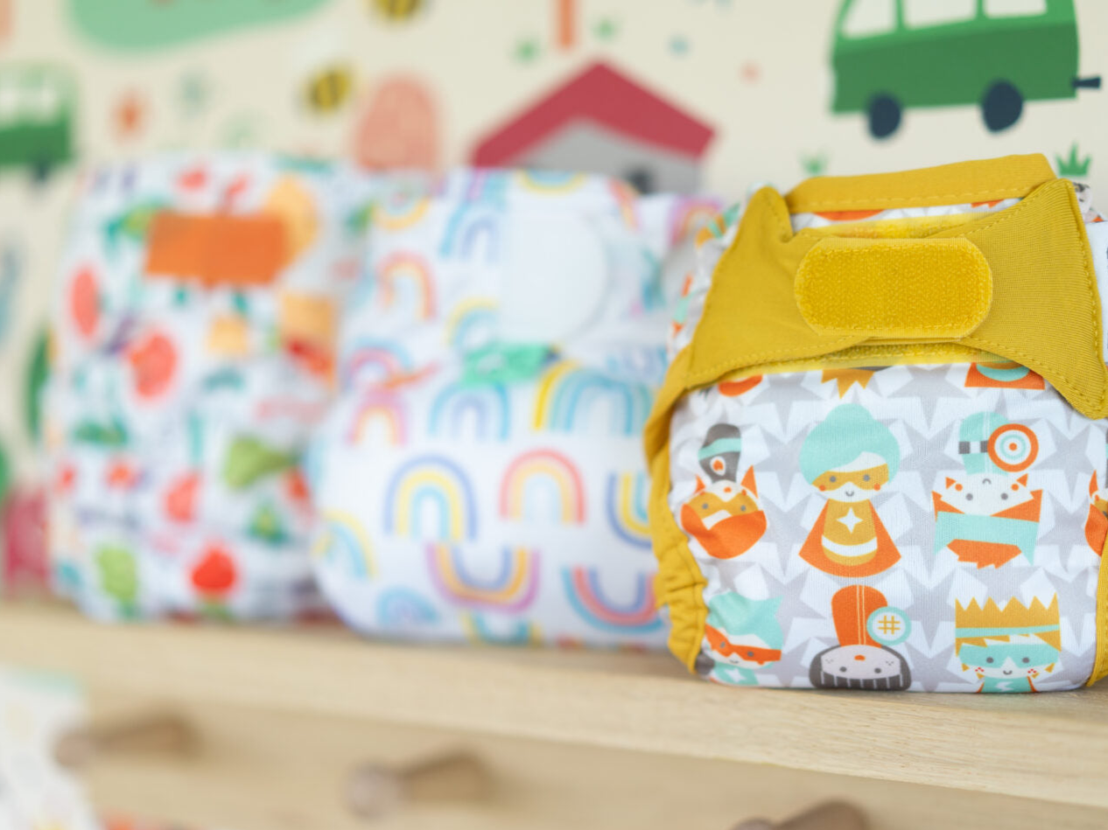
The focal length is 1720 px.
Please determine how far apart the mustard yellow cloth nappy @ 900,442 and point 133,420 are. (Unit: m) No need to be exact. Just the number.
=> 0.34
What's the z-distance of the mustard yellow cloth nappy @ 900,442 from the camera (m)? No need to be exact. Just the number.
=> 0.54
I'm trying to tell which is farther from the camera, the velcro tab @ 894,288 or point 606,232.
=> point 606,232
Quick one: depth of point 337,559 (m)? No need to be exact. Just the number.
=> 0.65
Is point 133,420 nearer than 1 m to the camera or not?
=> Yes.
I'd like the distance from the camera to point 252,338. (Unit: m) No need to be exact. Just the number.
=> 0.72
